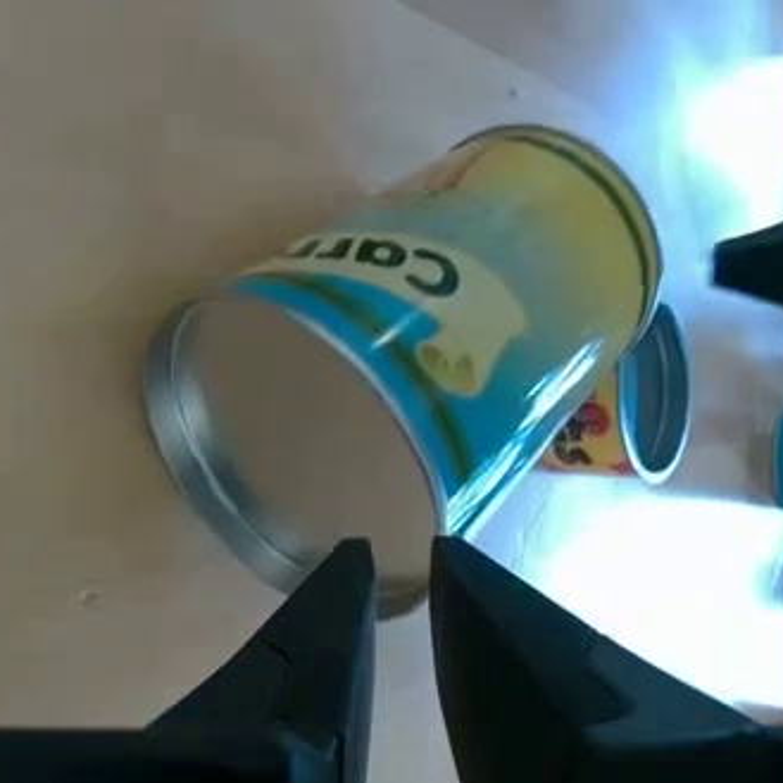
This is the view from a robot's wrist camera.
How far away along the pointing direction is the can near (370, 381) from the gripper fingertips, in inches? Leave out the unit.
0.5

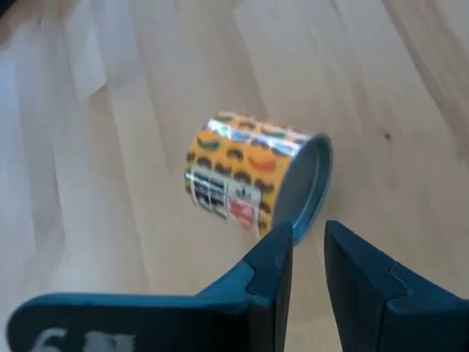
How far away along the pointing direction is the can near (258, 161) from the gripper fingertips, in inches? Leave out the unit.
1.7

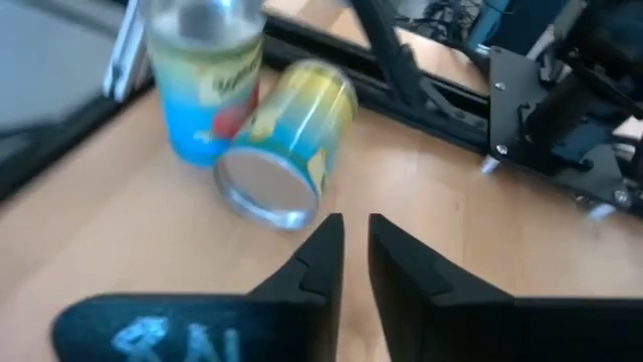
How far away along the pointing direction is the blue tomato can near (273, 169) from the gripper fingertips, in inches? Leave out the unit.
2.8

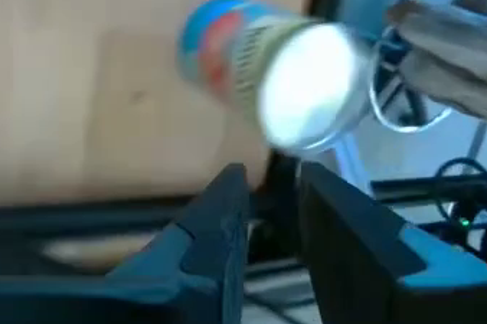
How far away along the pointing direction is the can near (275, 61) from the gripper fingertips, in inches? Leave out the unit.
4.3

